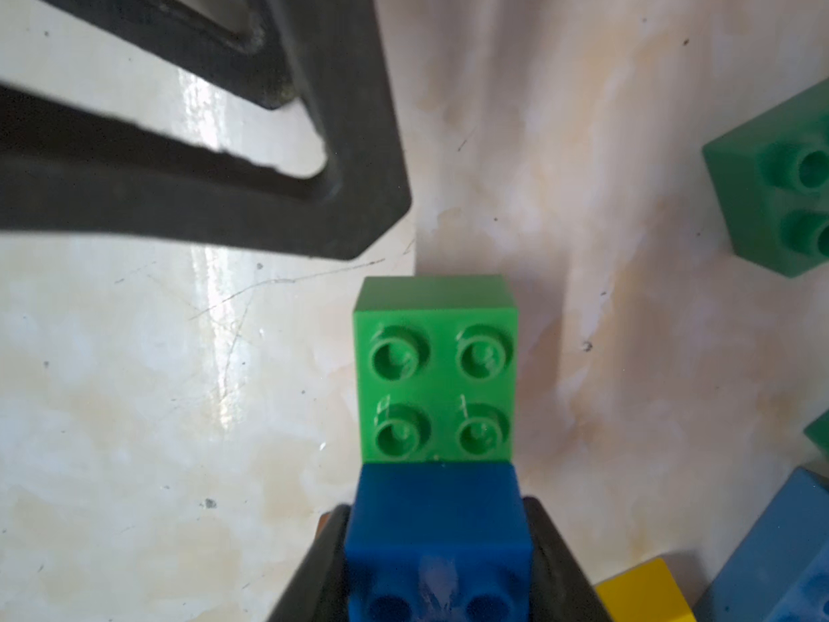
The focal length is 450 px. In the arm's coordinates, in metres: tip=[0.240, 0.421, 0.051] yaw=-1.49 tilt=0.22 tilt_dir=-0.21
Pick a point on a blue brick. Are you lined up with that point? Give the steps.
Blue brick: pixel (438, 554)
Going straight down, the gripper lands at: (443, 533)
Gap right in the image ≈ -0.002 m
Gap up in the image ≈ 0.011 m, ignoring height (the point only appears below the landing spot because of the viewpoint)
Image right, in the arm's axes = (cos(yaw), sin(yaw)) = (cos(-1.49), sin(-1.49)) = (0.081, -0.997)
Image up, in the arm's axes = (-sin(yaw), cos(yaw)) = (0.997, 0.081)
Move = gap right · image right + gap up · image up = -0.002 · (0.081, -0.997) + 0.011 · (0.997, 0.081) = (0.011, 0.003) m
Goal = tip + move = (0.240, 0.421) + (0.011, 0.003) = (0.251, 0.424) m
Distance to move = √(0.011² + 0.003²) = 0.011 m
Lined up (within 0.02 m)? 0.011 < 0.02, so yes
